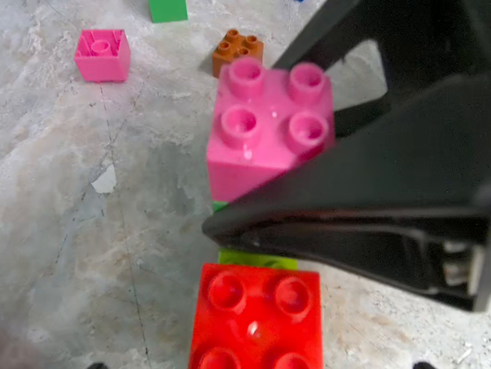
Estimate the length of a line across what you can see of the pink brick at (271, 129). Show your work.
Physical size ≈ 3.1 cm
Opposite edges: (211, 129), (333, 129)
Apparent size = 333 − 211 = 122 px
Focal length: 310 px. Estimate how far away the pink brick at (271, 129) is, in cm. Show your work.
Distance from the camera = focal length × physical size ÷ apparent size = 310 × 3.1 ÷ 122 = 7.9 cm
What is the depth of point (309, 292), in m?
0.083
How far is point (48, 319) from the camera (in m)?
0.160
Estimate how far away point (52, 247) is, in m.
0.180
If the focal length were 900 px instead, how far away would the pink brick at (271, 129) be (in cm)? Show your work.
Distance from the camera = focal length × physical size ÷ apparent size = 900 × 3.1 ÷ 122 = 22.9 cm
